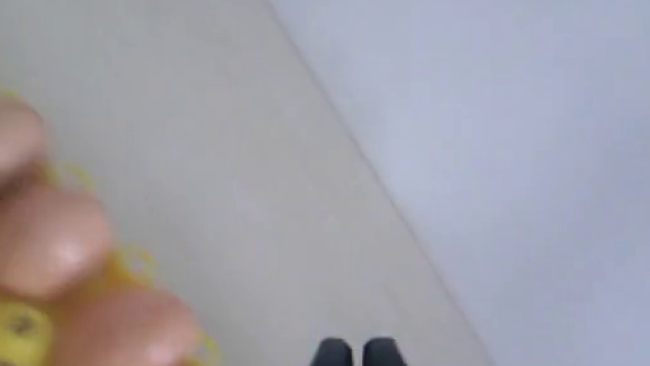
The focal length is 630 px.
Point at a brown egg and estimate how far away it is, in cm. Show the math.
Location: (47, 235)
Opposite edges: (33, 297), (57, 190)
Apparent size = √((57 − 33)² + (297 − 190)²) = 110 px
Actual size ≈ 3.8 cm
Depth = focal length × actual size / apparent size = 630 × 3.8 / 110 = 21.8 cm
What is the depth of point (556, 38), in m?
0.36
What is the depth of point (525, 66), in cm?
37.8
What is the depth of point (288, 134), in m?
0.42
